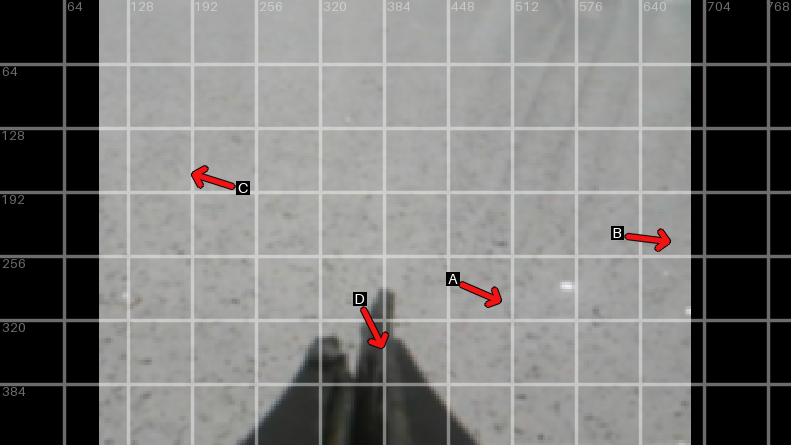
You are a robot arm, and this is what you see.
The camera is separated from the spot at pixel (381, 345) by 0.111 m.
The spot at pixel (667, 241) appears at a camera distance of 0.305 m.
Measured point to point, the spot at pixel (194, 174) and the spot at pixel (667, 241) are 0.212 m apart.
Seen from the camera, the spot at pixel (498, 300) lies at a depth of 0.254 m.
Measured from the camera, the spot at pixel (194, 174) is 0.318 m away.
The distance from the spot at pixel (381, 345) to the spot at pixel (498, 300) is 0.149 m.
